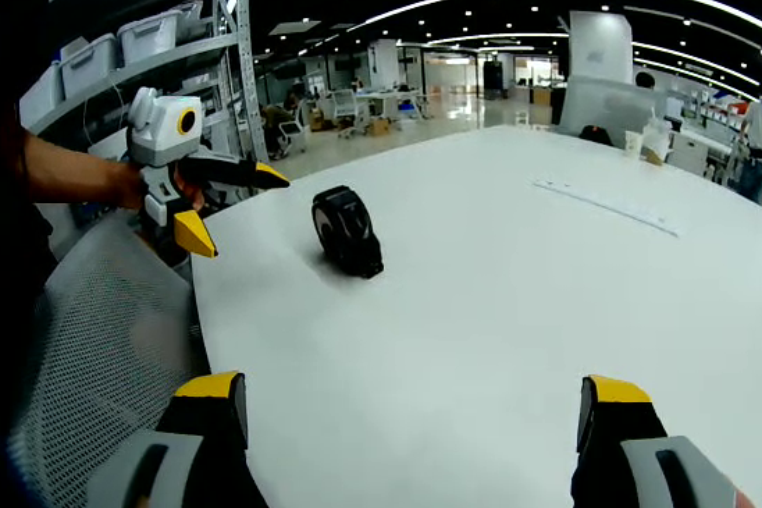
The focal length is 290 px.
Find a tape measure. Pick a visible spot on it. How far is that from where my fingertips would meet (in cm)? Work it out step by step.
Where the fingertips would meet: at (423, 368), depth ≈ 12.5 cm
Tape measure: at (344, 231), depth ≈ 30.4 cm
Forward = object depth - fingertip depth = 30.4 - 12.5 = 17.9 cm
Right of the fingertips ≈ -7.8 cm
Down from the fingertips ≈ -6.4 cm
Distance = sqrt(forward^2 + right^2 + down^2) = sqrt(17.9^2 + (-7.8)^2 + (-6.4)^2) = 20.5 cm
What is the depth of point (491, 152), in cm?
72.9
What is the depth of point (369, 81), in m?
5.042
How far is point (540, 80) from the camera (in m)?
4.624
